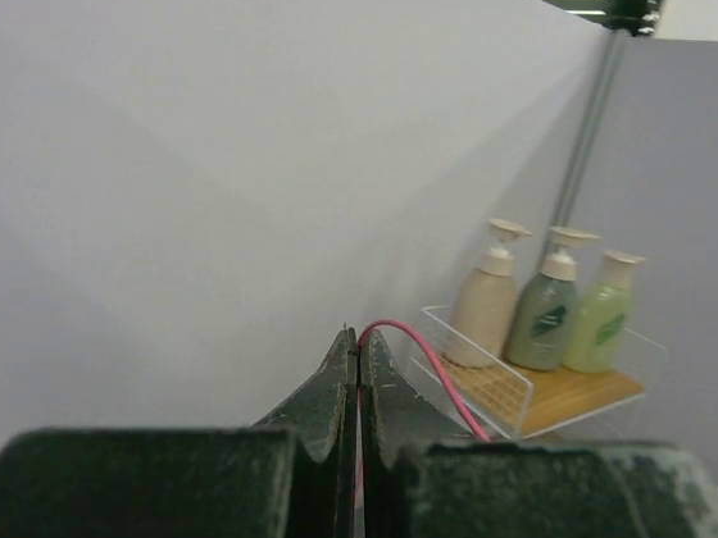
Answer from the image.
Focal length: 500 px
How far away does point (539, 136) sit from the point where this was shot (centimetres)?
92.4
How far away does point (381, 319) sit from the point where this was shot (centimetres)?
84.9
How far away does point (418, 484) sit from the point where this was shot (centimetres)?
3.4
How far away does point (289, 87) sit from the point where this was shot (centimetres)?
60.5
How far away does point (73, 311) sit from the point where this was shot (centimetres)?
54.9
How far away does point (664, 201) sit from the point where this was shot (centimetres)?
89.1
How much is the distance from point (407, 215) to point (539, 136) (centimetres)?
32.9
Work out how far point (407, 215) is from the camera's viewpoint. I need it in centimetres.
79.7
